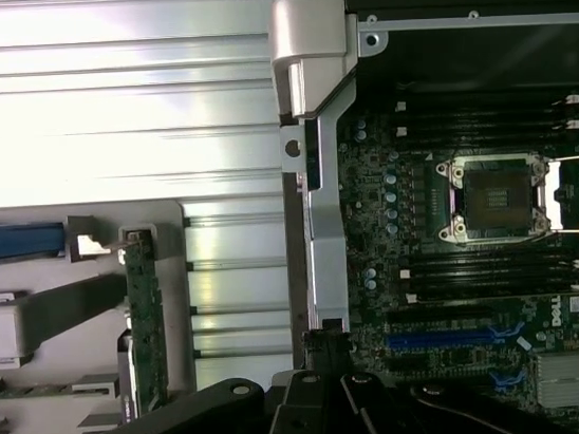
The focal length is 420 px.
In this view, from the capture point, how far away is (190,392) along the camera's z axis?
36.8cm

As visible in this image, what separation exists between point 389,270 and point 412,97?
0.478ft

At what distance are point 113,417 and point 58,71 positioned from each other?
1.009 feet

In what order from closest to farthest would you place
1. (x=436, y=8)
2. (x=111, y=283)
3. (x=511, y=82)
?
(x=436, y=8) → (x=511, y=82) → (x=111, y=283)

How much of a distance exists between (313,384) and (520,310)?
1.023 ft

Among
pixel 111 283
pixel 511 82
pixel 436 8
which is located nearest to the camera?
pixel 436 8

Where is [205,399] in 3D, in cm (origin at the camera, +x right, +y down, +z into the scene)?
(-1.9, 4.2, 9.6)

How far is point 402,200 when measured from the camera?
349 millimetres

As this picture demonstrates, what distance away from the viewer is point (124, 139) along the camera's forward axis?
373mm

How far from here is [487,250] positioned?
0.347m

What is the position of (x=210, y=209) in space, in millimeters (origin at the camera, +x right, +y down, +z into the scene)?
(-69, -6, 371)

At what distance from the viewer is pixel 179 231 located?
1.210ft

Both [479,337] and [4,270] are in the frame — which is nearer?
[479,337]

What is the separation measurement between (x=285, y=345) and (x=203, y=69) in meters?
0.255

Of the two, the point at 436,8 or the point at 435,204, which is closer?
the point at 436,8

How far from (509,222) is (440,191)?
0.065 metres

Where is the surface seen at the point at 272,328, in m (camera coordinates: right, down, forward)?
(-0.015, 0.100, 0.371)

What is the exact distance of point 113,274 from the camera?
0.370 metres

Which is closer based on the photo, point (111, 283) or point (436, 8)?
point (436, 8)

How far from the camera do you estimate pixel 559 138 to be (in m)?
0.343

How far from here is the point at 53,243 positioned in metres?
0.319

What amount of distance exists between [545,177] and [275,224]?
23.3cm

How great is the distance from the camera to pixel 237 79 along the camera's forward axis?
14.48 inches
